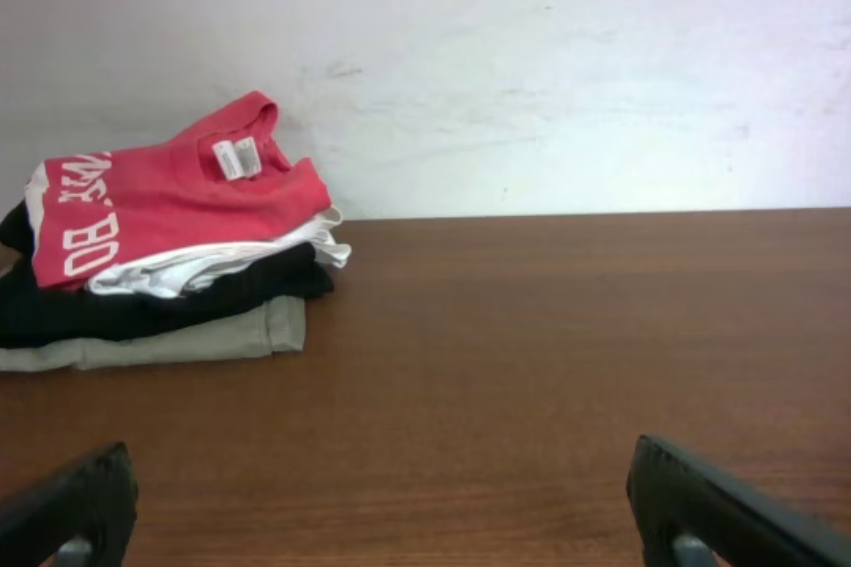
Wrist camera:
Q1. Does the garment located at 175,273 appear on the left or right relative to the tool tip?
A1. The garment located at 175,273? left.

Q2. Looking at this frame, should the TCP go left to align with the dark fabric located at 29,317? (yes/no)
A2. yes

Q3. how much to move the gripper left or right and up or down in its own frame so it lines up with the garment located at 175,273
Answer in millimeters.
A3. Move the gripper 161 millimeters left and 92 millimeters down.

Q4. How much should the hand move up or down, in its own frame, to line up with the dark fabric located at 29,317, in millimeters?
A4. The gripper should go 113 millimeters down.

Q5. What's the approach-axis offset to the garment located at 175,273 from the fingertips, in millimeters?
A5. Around 285 millimeters forward.

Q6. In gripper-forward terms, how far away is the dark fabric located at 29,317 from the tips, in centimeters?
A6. Still 25.2 centimeters.

